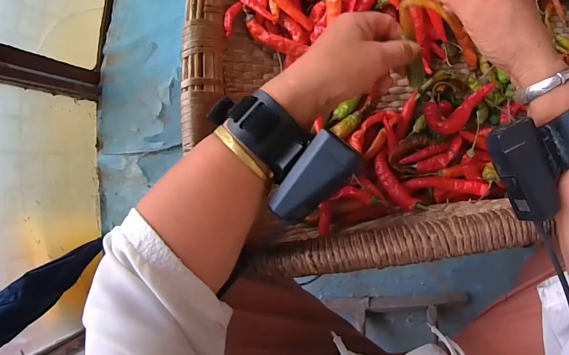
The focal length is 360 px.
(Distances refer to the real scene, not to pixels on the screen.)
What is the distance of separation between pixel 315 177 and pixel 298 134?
0.034 metres

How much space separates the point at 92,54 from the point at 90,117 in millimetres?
175

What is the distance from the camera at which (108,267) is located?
0.735 ft

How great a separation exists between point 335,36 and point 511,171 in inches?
6.07

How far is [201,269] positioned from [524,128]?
0.241m

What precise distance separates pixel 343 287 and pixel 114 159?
0.627m

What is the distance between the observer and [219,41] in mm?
324

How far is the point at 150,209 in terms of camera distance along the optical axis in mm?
235

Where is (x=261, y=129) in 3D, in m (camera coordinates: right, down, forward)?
(-0.016, -0.032, 0.238)

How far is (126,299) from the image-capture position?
0.213 m

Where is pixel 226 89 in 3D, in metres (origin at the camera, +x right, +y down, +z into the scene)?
(-0.056, -0.082, 0.331)

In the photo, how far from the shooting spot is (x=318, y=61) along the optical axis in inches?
9.35

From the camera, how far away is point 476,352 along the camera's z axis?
1.082 ft

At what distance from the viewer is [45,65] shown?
2.229 ft

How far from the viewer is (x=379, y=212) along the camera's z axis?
358 millimetres

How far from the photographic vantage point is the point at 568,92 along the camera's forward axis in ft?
0.553

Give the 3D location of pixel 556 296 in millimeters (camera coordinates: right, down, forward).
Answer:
(211, 108, 217)
